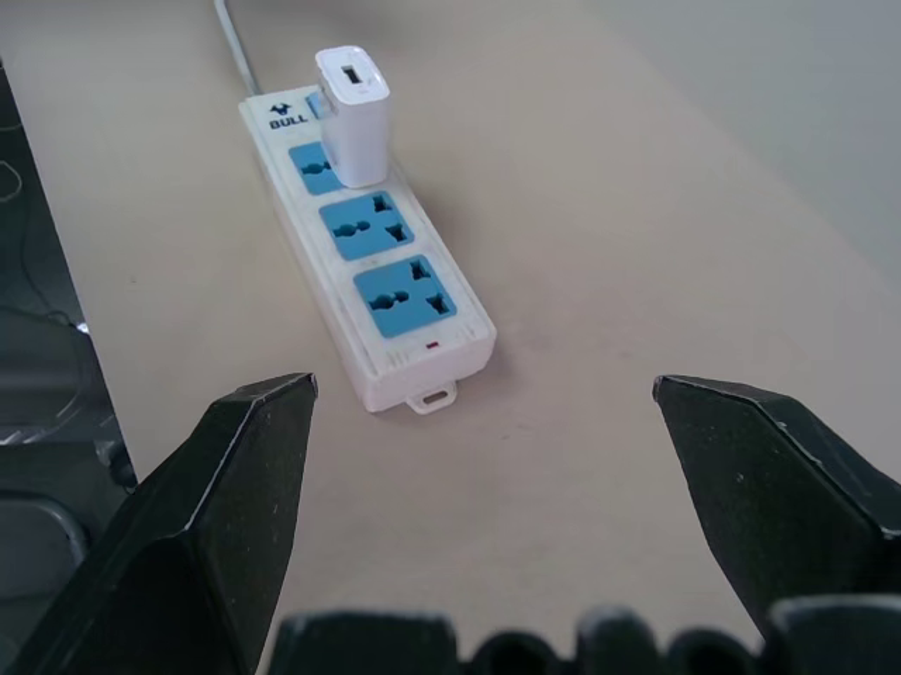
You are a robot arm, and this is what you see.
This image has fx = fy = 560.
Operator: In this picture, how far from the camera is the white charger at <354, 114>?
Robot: 21.8 centimetres from the camera.
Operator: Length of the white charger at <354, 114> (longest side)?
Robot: 5.7 centimetres.
